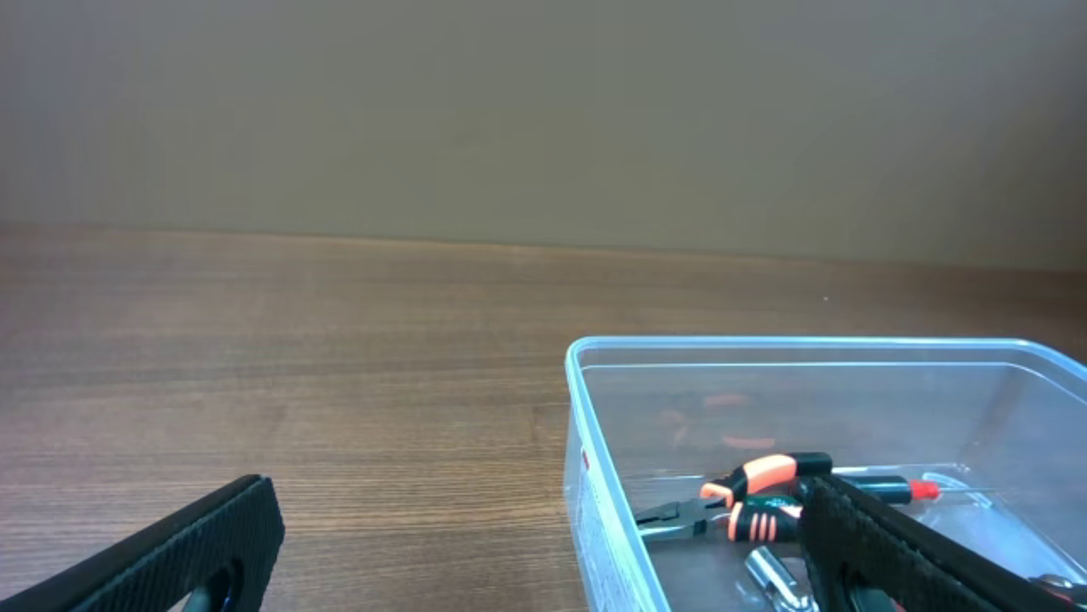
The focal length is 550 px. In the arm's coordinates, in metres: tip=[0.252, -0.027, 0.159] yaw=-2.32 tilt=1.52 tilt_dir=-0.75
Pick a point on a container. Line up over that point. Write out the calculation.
Container: at (957, 410)
Spot straight below the gripper: below the image
Offset right in the image ≈ 0.287 m
Offset up in the image ≈ 0.215 m
Image right, in the arm's axes = (cos(yaw), sin(yaw)) = (cos(-2.32), sin(-2.32)) = (-0.681, -0.732)
Image up, in the arm's axes = (-sin(yaw), cos(yaw)) = (0.732, -0.681)
Move = offset right · image right + offset up · image up = 0.287 · (-0.681, -0.732) + 0.215 · (0.732, -0.681) = (-0.038, -0.356) m
Target = tip + move = (0.252, -0.027) + (-0.038, -0.356) = (0.214, -0.383) m
Distance to move = √((-0.038)² + (-0.356)²) = 0.358 m
Lined up before moving (within 0.02 m)? 0.358 ≥ 0.02, so no
